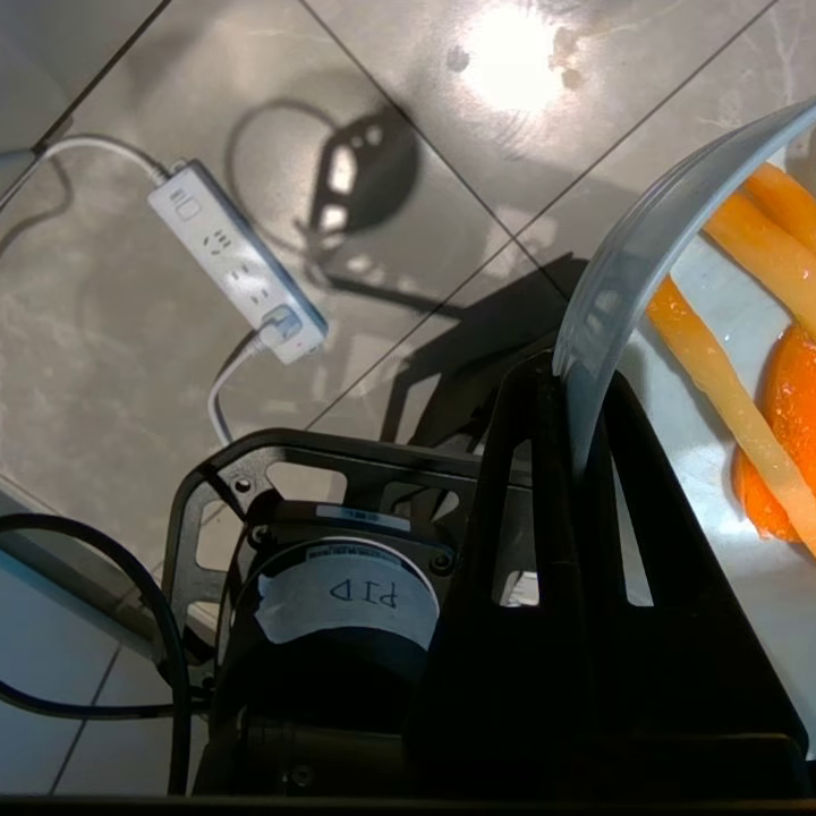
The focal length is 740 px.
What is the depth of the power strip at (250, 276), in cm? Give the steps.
Real span ≈ 20.8 cm
Endpoints: (171, 179), (311, 350)
Apparent span = √((311 − 171)² + (350 − 179)²) = 221 px
Depth = focal length × real span / apparent span = 740 × 20.8 / 221 = 69.6 cm
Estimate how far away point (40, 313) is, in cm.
76.1
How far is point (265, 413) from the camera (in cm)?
84.4
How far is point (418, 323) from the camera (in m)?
0.81
